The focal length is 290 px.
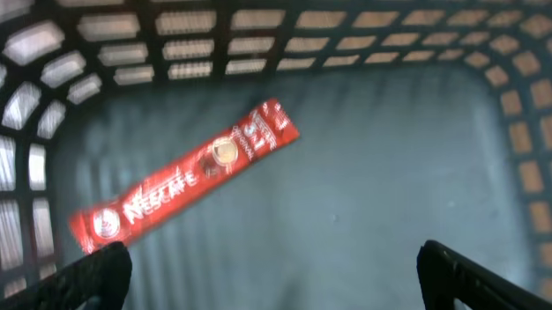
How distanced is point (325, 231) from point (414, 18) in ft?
0.51

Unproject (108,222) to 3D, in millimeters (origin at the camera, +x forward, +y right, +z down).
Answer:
(171, -101, 41)

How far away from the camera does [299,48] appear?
184 mm

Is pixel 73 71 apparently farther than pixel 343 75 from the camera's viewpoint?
No

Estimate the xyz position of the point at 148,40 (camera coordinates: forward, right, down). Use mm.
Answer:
(145, -65, -59)

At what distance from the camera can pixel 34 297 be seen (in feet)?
0.20

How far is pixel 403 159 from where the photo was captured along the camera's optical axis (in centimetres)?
24.0

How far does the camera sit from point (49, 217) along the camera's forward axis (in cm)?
15.9

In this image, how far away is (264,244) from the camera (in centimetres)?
20.3

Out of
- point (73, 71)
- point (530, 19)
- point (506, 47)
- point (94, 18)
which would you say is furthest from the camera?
point (506, 47)

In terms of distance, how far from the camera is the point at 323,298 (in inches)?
8.12

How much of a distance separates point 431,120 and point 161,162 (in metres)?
0.23

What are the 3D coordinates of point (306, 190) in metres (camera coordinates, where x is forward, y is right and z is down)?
(0.216, 0.023, 0.027)

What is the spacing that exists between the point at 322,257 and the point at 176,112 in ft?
0.49

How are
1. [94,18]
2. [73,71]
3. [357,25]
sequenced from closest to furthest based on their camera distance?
[94,18], [73,71], [357,25]

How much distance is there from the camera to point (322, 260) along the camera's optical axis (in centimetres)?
21.1

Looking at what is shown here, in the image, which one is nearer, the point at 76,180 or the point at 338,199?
the point at 76,180

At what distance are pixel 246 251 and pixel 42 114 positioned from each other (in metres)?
0.14

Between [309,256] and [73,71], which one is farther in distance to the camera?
[309,256]

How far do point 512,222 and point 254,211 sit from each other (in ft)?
0.76

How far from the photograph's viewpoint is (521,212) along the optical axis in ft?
0.82

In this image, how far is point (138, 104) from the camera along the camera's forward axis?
0.630ft

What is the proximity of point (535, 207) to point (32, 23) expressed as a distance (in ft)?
1.18
